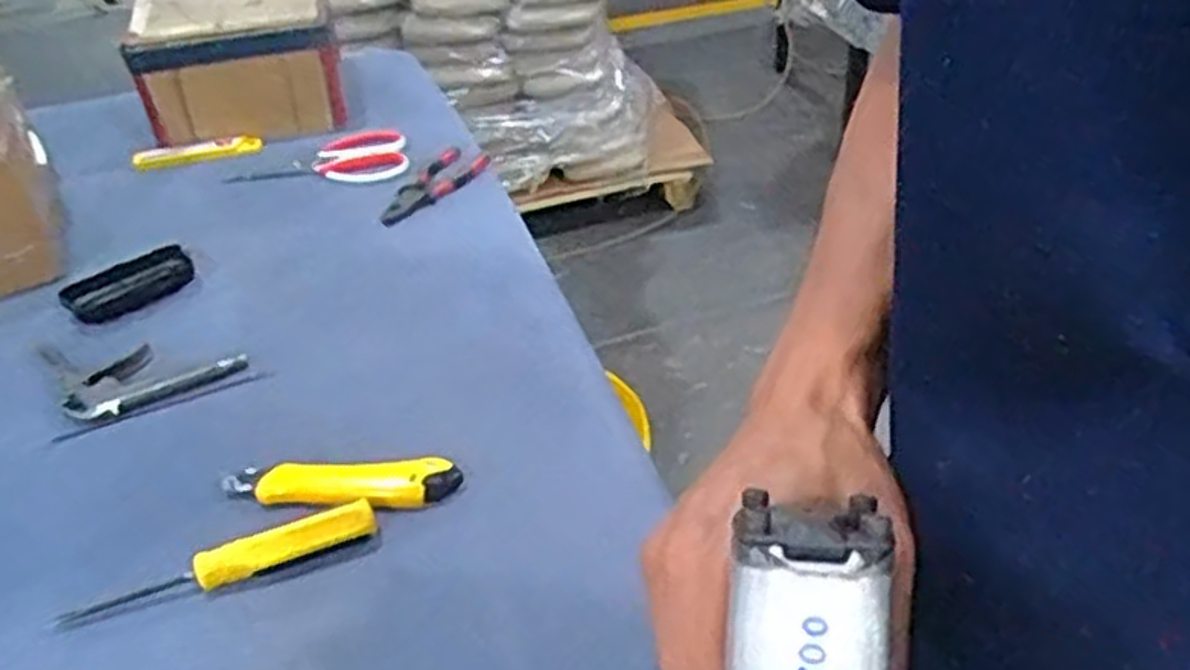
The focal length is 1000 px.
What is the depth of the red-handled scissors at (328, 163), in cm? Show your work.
Edges: (224, 181), (407, 154)
True size parallel to the image plane ≈ 20.4 cm
Apparent size = √((407 − 224)² + (181 − 154)²) = 185 px
Distance from the camera = focal length × true size / apparent size = 1000 × 20.4 / 185 = 110.3 cm
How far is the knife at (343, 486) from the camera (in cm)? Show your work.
Edges: (225, 491), (462, 480)
True size parallel to the image plane ≈ 16.8 cm
Apparent size = √((462 − 225)² + (491 − 480)²) = 237 px
Distance from the camera = focal length × true size / apparent size = 1000 × 16.8 / 237 = 70.9 cm
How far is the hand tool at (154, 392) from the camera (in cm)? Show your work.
Edges: (68, 416), (243, 353)
True size parallel to the image plane ≈ 15.3 cm
Apparent size = √((243 − 68)² + (416 − 353)²) = 186 px
Distance from the camera = focal length × true size / apparent size = 1000 × 15.3 / 186 = 82.3 cm
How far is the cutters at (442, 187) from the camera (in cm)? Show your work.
Edges: (387, 227), (481, 152)
True size parallel to the image plane ≈ 12.6 cm
Apparent size = √((481 − 387)² + (227 − 152)²) = 120 px
Distance from the camera = focal length × true size / apparent size = 1000 × 12.6 / 120 = 105.0 cm
